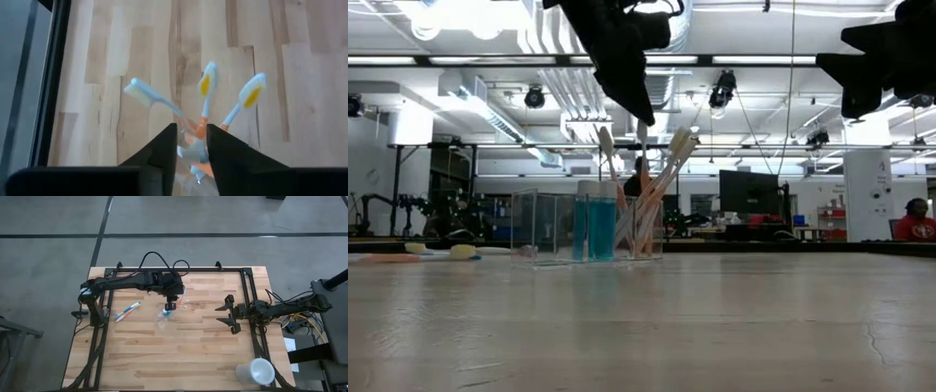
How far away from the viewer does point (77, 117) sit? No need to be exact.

Depth: 0.32 m.

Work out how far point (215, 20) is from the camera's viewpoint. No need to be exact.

Approximately 0.31 m.

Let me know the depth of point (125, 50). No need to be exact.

It's 0.33 m away.

